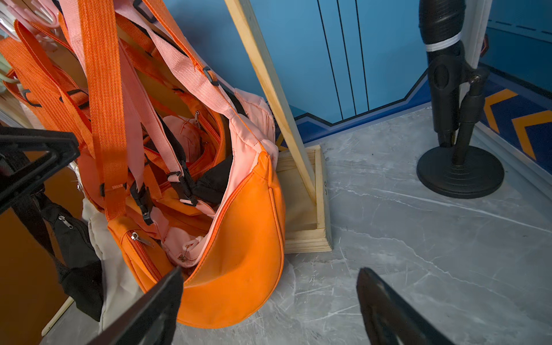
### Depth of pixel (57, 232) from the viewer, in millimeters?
457 millimeters

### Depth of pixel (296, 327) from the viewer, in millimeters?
307 millimeters

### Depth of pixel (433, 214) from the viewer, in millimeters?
330 millimeters

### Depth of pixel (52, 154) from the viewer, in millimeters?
174 millimeters

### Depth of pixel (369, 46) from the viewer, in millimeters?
462 millimeters

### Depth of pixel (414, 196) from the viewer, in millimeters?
362 millimeters

